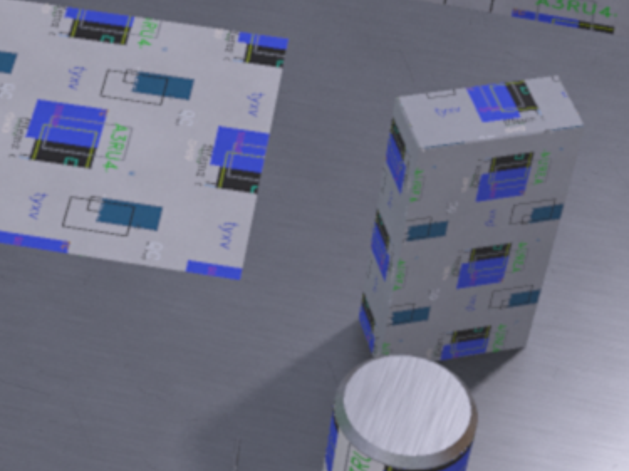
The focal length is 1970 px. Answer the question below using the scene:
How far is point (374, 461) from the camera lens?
0.894 metres

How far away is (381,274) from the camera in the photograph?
105.0cm

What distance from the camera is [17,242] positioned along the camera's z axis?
1.121m

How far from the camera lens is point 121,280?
1.109m

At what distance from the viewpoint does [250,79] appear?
123.2 centimetres

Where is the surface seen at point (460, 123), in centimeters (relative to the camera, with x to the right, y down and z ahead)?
(7.1, -5.5, 97.3)

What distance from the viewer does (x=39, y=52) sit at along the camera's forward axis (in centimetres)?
123.2

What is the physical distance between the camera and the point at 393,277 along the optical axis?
1.030 metres

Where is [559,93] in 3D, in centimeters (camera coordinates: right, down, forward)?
(12.1, -7.1, 99.5)

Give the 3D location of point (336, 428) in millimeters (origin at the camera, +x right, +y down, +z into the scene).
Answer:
(10, 88, 909)

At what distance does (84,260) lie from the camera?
1116 mm

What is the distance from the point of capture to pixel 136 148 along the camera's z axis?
3.876 feet
